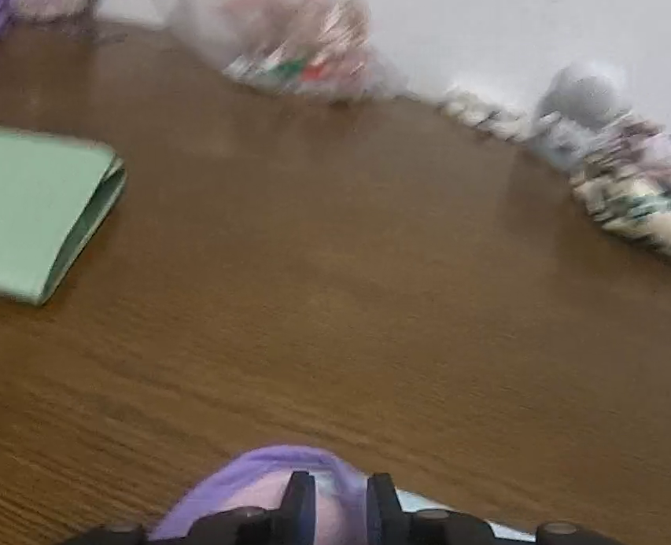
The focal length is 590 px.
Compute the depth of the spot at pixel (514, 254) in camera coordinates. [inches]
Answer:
15.2 inches
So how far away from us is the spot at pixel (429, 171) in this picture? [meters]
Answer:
0.467 meters
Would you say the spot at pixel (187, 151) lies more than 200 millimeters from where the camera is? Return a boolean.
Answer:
True
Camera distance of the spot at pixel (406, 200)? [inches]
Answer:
15.9 inches
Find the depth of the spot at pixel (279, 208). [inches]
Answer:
13.5 inches
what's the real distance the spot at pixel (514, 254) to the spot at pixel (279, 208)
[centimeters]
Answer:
16.2 centimeters
